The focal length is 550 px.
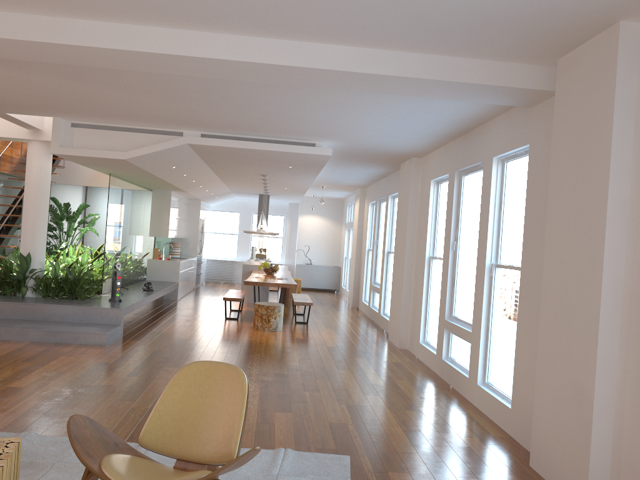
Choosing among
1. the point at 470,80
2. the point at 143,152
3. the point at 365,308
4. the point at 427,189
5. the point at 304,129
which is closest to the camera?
the point at 470,80

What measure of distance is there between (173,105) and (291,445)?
354cm

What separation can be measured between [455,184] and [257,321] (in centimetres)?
386

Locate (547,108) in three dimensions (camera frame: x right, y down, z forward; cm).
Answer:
(172, -99, 417)

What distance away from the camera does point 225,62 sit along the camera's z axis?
383cm

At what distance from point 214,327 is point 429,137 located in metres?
4.41

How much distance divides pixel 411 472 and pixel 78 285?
231 inches

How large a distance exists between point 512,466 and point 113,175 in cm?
726

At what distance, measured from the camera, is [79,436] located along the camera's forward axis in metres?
2.53

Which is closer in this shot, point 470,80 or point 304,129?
point 470,80

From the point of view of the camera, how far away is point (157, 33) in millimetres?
3730

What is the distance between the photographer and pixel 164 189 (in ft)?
37.3

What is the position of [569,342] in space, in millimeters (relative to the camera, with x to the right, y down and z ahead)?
(1538, 633, 3413)

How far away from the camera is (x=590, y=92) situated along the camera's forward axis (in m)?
3.37

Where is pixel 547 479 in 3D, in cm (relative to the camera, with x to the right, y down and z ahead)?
(146, 154, 356)

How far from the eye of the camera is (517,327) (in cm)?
442

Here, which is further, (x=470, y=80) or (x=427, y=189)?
(x=427, y=189)

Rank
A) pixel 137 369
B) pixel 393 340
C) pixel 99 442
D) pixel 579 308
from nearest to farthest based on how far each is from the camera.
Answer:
pixel 99 442
pixel 579 308
pixel 137 369
pixel 393 340

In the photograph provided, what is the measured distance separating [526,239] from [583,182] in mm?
1047

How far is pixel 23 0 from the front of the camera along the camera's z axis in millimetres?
3434

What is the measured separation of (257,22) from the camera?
3.52 m

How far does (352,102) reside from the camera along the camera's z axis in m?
5.01

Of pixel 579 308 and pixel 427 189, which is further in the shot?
pixel 427 189
